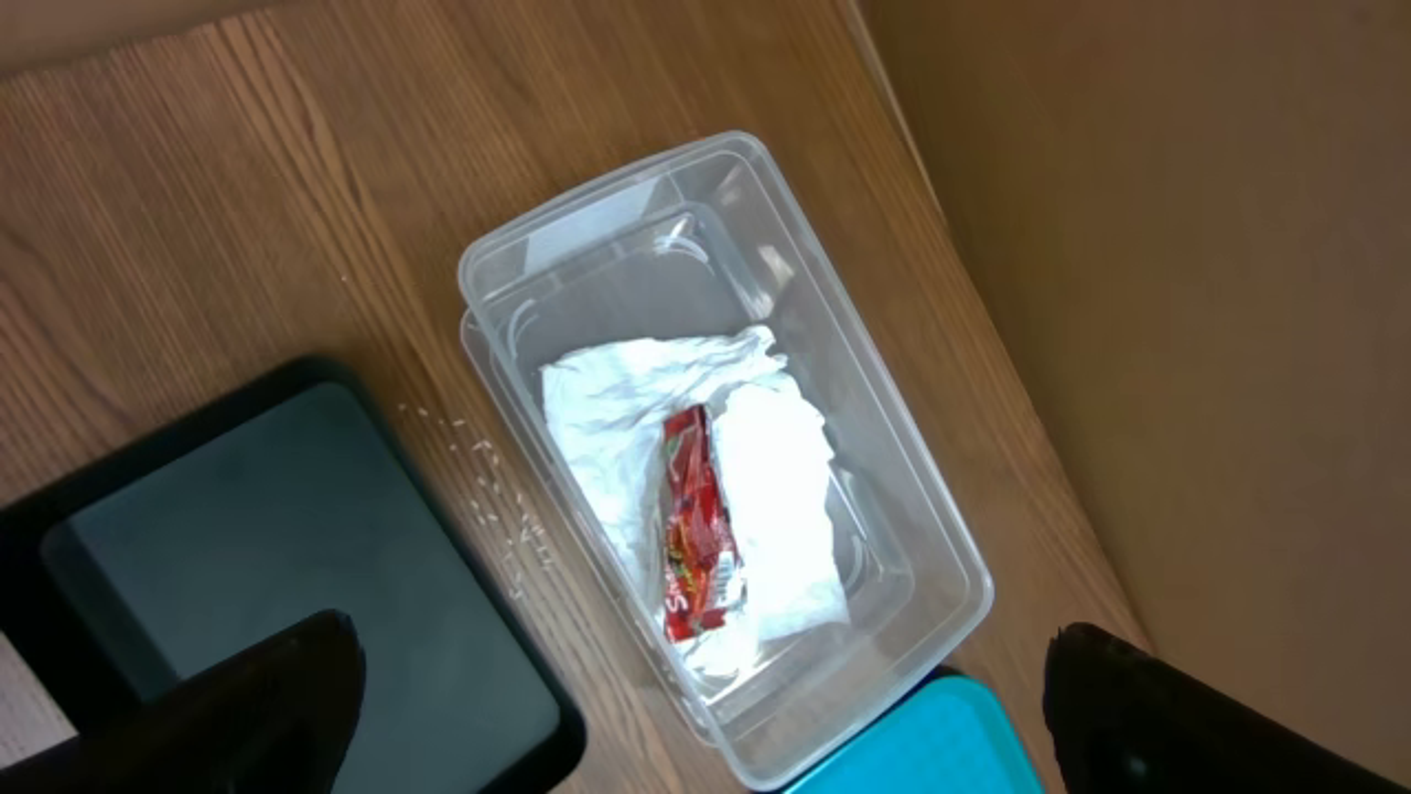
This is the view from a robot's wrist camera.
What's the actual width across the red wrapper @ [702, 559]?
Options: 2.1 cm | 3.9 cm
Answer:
3.9 cm
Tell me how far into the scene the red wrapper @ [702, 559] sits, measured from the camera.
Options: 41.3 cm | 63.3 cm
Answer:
41.3 cm
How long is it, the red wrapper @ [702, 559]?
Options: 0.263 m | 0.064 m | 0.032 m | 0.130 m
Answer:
0.130 m
